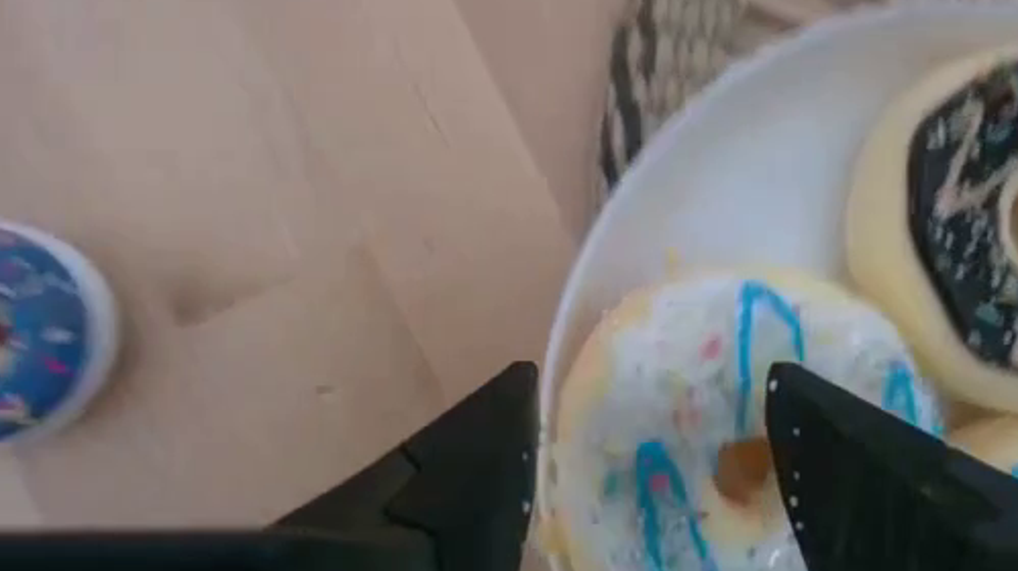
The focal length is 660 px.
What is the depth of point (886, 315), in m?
0.140
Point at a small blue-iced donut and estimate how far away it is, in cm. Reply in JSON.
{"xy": [35, 317], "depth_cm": 13.9}
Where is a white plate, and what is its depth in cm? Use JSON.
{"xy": [729, 198], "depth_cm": 14.9}
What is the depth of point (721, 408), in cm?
11.8
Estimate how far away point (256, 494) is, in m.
0.157
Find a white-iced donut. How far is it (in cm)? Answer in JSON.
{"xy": [674, 531], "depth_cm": 11.7}
